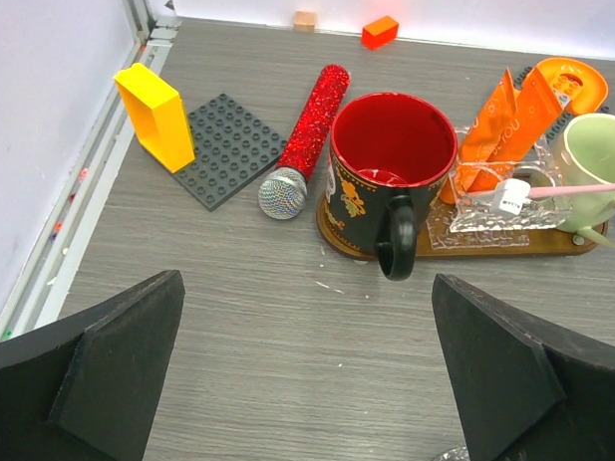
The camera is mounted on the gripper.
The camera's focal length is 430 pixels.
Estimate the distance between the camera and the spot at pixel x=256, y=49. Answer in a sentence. The distance between the lens and the spot at pixel x=256, y=49 is 61.6 cm.
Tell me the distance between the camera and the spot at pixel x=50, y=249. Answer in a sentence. In camera coordinates, the spot at pixel x=50, y=249 has a depth of 48.2 cm.
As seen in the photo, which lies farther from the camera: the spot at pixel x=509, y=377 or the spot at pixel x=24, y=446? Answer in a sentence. Ranking the spot at pixel x=509, y=377 and the spot at pixel x=24, y=446 by depth, the farther comes out as the spot at pixel x=509, y=377.
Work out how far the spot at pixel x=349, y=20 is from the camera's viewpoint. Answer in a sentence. The range from the camera to the spot at pixel x=349, y=20 is 64.6 cm.
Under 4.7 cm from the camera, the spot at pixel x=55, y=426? No
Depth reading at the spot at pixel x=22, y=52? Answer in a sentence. From the lens, the spot at pixel x=22, y=52 is about 44.7 cm away.
